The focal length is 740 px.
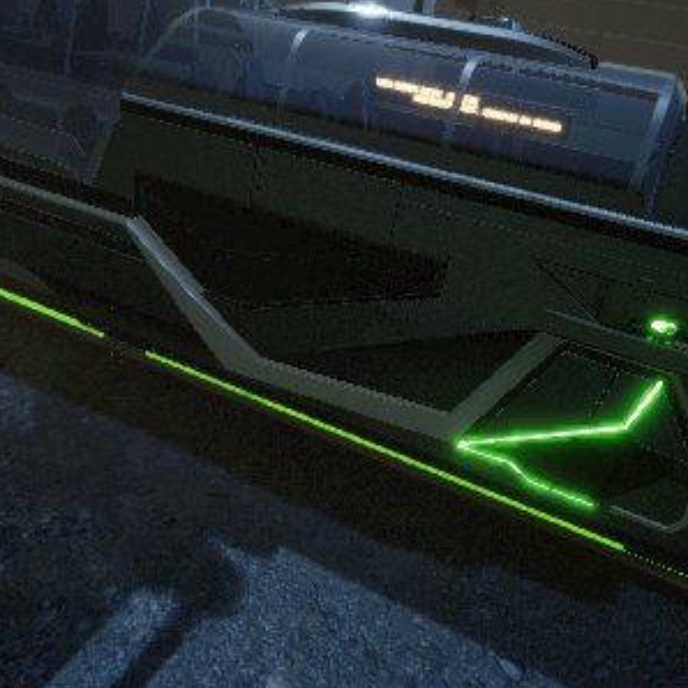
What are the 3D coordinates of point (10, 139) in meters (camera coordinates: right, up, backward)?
(-4.19, 2.57, -8.72)

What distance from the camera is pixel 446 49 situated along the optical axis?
23.5m

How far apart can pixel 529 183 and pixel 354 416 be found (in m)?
3.54

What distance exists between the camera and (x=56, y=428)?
9.51 meters

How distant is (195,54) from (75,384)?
5.03m

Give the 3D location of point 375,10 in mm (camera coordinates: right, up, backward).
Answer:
(302, 3582, -7776)

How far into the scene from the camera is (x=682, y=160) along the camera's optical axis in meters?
6.40

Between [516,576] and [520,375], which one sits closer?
[520,375]

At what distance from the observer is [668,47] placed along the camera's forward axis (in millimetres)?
21318

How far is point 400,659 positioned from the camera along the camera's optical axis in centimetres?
748

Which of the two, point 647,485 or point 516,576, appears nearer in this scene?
point 647,485

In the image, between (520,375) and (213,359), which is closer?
(520,375)

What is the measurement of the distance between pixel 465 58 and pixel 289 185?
18.0 meters

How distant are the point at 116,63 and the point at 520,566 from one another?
844 cm

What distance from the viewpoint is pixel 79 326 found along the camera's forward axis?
11508 mm

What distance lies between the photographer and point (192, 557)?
26.4ft

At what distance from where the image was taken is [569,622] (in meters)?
8.36

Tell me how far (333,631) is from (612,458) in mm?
3316

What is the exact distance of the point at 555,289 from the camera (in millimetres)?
7007

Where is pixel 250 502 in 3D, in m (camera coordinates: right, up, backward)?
(-1.18, -1.89, -9.01)

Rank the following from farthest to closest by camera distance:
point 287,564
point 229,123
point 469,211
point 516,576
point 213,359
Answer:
point 213,359, point 516,576, point 287,564, point 229,123, point 469,211

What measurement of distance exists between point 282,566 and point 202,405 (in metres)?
3.18

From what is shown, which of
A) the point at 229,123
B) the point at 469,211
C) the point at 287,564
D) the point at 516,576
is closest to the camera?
the point at 469,211
